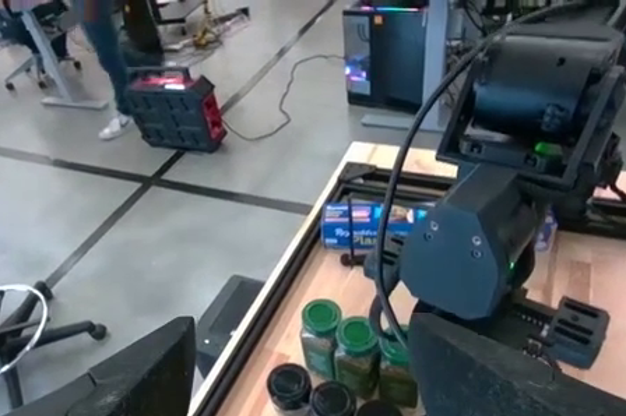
Q1. Planning a pinch grasp on the green-lidded spice jar @ (320, 314): how wide is it, in cm?
A1. 3.8

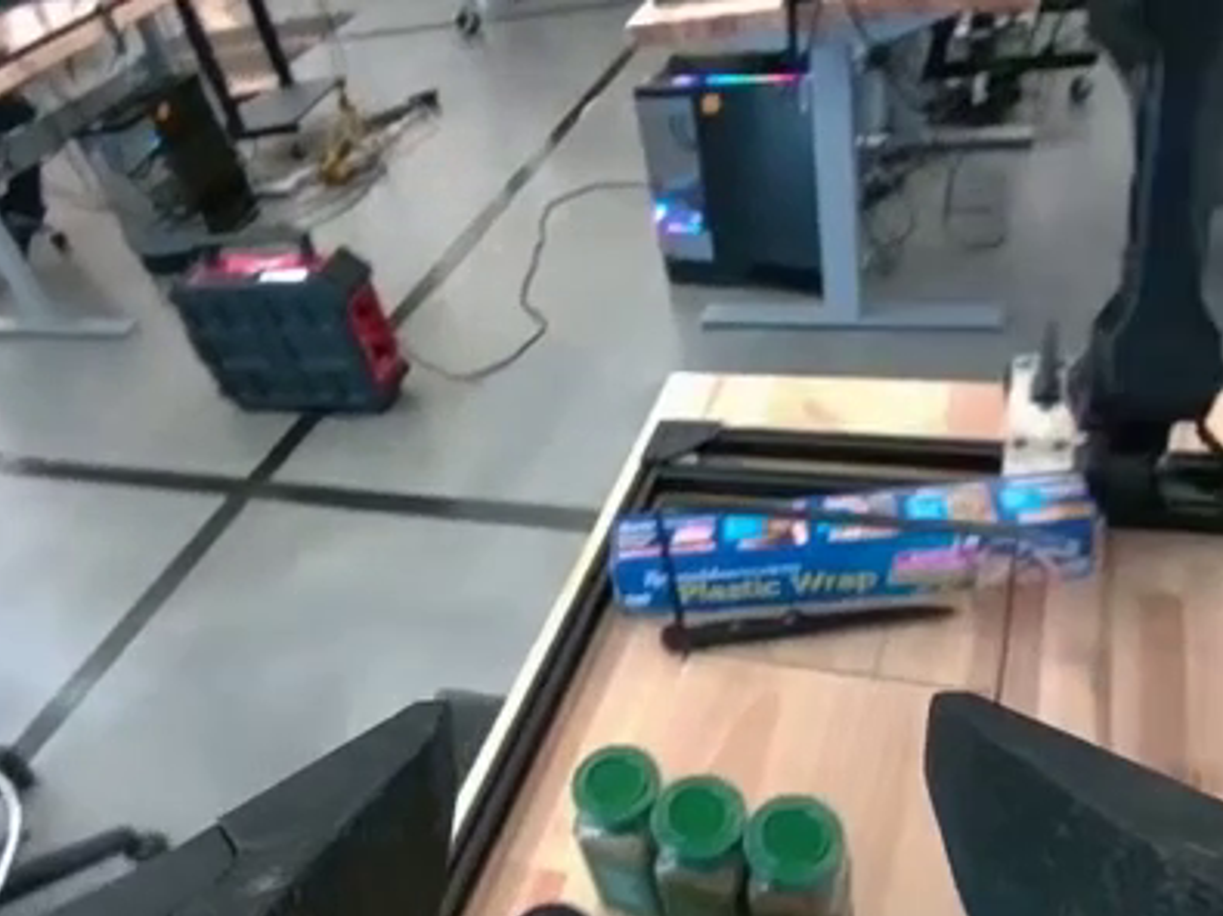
Q2. Planning a pinch grasp on the green lid @ (797, 830): how wide is it, in cm?
A2. 4.2

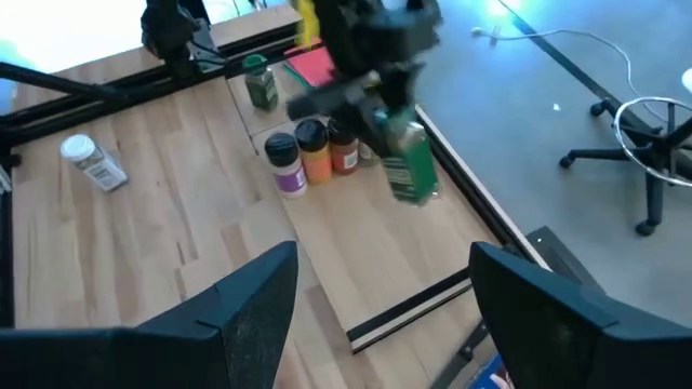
Q3. Planning a pinch grasp on the black lid @ (279, 145): how wide is it, in cm?
A3. 4.1

